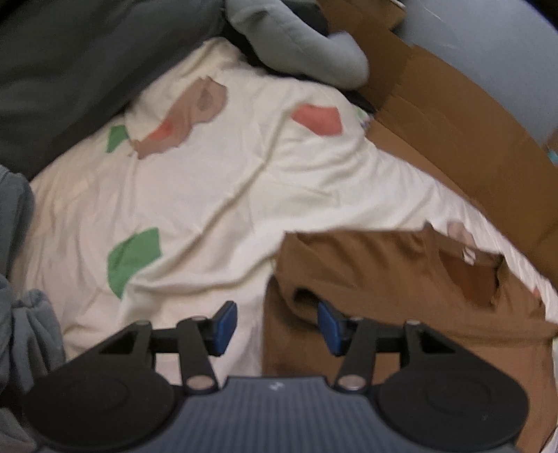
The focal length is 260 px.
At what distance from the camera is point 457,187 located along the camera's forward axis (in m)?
0.454

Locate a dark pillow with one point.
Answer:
(87, 63)

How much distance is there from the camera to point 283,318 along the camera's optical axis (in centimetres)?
19.2

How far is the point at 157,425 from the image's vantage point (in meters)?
0.040

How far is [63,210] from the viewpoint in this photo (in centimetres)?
19.3

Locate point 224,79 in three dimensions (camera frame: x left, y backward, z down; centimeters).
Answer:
(7.1, -28.6, -21.8)

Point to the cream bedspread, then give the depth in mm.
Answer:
[209, 195], 225 mm

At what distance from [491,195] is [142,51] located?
665mm

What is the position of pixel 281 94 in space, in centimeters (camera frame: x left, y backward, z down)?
(-0.4, -28.6, -18.9)

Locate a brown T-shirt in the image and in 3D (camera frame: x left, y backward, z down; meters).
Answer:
(384, 279), at (-0.102, -0.233, 0.034)

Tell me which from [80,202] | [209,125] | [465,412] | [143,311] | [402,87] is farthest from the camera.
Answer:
[402,87]

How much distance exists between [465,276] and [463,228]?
99 mm

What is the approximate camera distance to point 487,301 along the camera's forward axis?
0.860ft

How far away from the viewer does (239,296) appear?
0.661 ft

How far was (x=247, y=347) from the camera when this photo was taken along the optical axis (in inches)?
7.15

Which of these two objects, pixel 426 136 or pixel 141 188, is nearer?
pixel 141 188

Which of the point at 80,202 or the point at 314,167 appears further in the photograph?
the point at 314,167

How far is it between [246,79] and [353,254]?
263 millimetres

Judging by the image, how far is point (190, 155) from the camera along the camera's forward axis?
25.4 cm

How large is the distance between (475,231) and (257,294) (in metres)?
0.376
